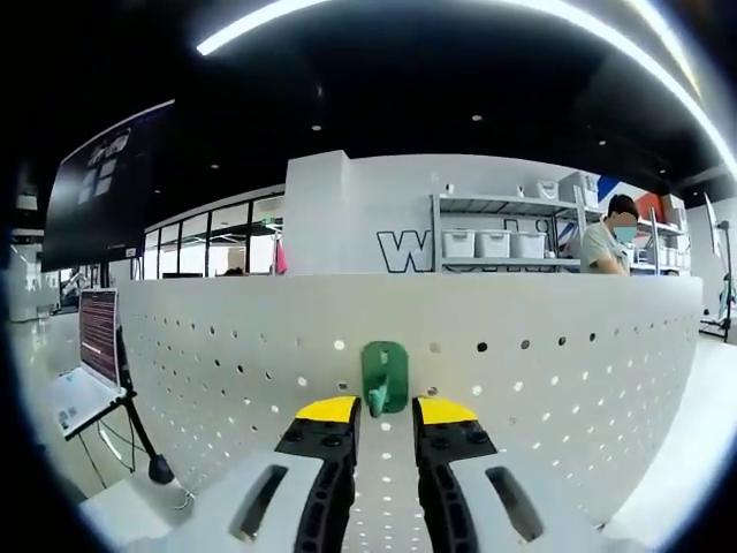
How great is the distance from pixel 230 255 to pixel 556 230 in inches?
184.82

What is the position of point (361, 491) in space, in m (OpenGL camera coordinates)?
(-0.016, -0.154, -0.131)

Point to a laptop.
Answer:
(86, 380)

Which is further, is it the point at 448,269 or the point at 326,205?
the point at 326,205

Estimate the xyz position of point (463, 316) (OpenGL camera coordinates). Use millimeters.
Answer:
(40, -17, -117)

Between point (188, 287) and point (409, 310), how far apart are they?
16.7 centimetres

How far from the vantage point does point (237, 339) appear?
0.455 ft

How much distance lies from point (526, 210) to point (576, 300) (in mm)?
2590

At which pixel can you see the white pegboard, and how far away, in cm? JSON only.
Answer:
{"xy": [553, 391], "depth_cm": 11.0}

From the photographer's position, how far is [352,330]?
0.413 feet

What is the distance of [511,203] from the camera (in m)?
1.973

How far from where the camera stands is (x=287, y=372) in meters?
0.134

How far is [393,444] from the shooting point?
126 mm

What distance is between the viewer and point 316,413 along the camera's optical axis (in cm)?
8.0

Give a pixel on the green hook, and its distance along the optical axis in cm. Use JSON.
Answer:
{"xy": [384, 376], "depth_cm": 12.3}

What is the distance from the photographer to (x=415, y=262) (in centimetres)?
258.2

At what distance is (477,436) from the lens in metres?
0.072

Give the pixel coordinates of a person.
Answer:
[605, 242]

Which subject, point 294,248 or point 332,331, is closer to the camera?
point 332,331

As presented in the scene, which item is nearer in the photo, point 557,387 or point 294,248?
point 557,387

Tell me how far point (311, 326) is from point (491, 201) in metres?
2.257
